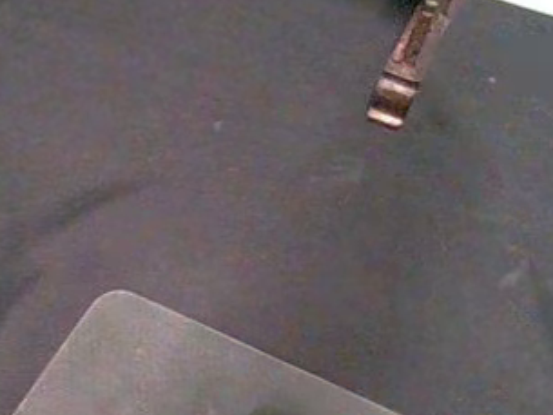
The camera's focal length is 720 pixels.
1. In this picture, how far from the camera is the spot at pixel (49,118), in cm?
That's 26.5 cm.
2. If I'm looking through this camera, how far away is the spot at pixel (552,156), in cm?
Its depth is about 28.3 cm.
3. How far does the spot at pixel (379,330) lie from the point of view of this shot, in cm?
About 22.5 cm.
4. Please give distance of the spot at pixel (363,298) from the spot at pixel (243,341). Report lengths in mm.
Estimated: 42 mm.
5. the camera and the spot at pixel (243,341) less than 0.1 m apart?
No
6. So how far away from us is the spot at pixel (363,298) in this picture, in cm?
The depth is 23.2 cm.
